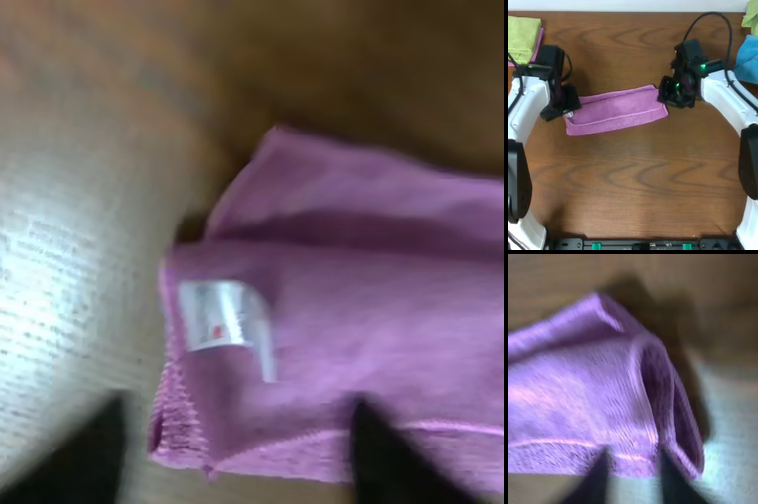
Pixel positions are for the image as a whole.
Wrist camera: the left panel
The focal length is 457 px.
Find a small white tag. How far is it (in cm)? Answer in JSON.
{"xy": [230, 315], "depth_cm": 13.6}
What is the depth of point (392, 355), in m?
0.152
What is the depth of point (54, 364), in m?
0.161
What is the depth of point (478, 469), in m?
0.179
